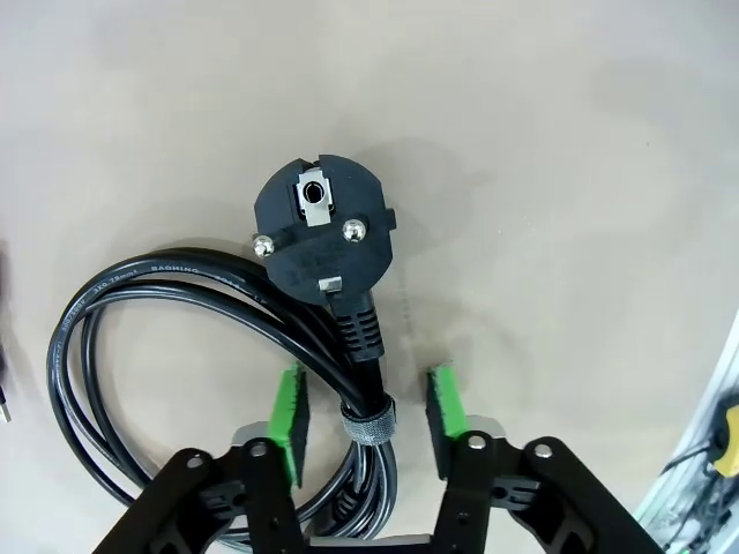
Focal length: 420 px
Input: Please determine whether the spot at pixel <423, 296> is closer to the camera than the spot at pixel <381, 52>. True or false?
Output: false
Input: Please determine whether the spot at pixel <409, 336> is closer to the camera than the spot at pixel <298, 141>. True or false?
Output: false
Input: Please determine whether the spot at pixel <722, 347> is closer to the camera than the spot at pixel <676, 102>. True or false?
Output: false
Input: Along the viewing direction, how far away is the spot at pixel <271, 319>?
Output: 13.5 cm
